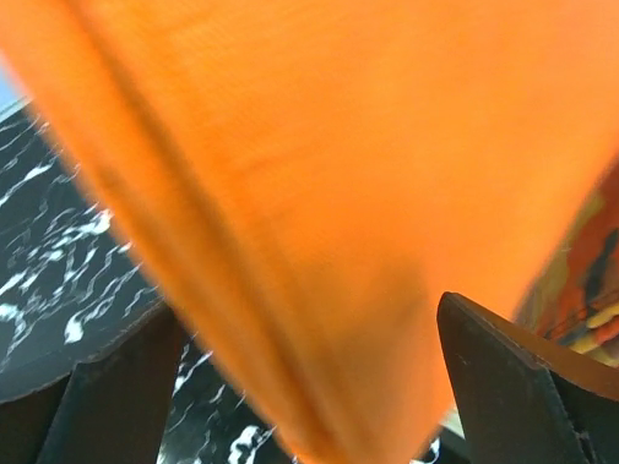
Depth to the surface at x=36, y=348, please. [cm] 48.6 centimeters.
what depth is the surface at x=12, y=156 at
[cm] 63.0 centimeters.
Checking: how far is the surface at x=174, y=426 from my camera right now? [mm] 447 millimeters.
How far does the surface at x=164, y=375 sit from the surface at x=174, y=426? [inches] 14.1 inches.
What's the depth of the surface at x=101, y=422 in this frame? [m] 0.092 meters.
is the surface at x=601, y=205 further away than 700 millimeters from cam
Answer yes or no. No.
